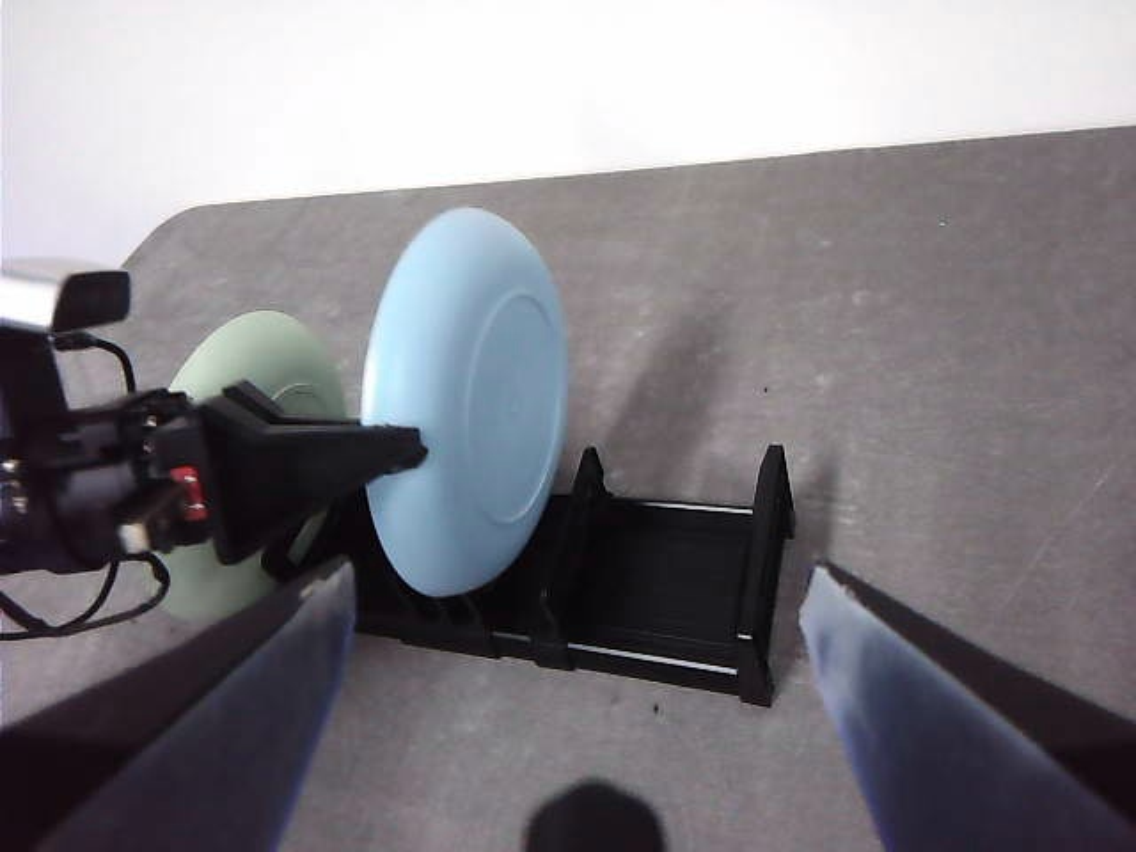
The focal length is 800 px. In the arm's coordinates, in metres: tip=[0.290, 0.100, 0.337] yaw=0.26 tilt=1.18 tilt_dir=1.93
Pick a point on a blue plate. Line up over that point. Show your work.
Blue plate: at (471, 426)
Where the gripper would land: below the picture
Error right in the picture: about -0.086 m
Error up in the picture: about 0.191 m
Picture right, in the arm's axes = (cos(yaw), sin(yaw)) = (cos(0.26), sin(0.26)) = (0.966, 0.257)
Picture up, in the arm's axes = (-sin(yaw), cos(yaw)) = (-0.257, 0.966)
Move = error right * picture right + error up * picture up = -0.086 * (0.966, 0.257) + 0.191 * (-0.257, 0.966) = (-0.132, 0.162) m
Target = tip + move = (0.290, 0.100) + (-0.132, 0.162) = (0.158, 0.262) m
Length of the move = sqrt((-0.132)^2 + 0.162^2) = 0.209 m
Lined up before the move (within 0.02 m)? 0.209 >= 0.02, so no
